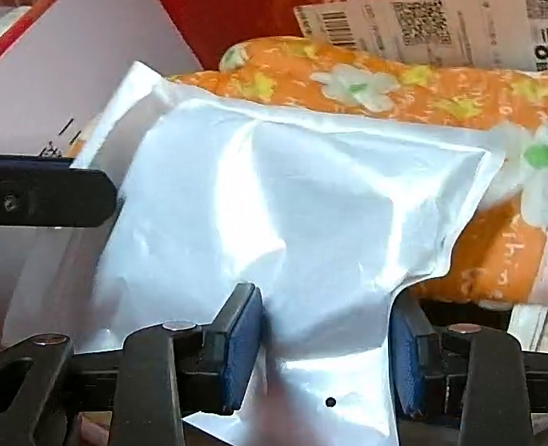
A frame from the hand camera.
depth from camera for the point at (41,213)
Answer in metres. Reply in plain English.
Along the camera's viewing axis, the point at (41,213) is 0.170 m out.
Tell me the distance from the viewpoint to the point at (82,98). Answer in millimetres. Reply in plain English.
From where the picture was taken, the point at (82,98) is about 292 mm away.
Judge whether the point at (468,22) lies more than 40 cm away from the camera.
no
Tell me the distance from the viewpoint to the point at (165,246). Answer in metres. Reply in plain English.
Along the camera's viewing axis, the point at (165,246) is 0.172 m out.
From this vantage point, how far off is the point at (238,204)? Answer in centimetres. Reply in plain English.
Seen from the camera, the point at (238,204) lies at a depth of 16.5 cm.
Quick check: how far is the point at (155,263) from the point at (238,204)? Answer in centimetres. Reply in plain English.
The Euclidean distance from the point at (155,263) to the point at (238,204) measures 3.1 cm.
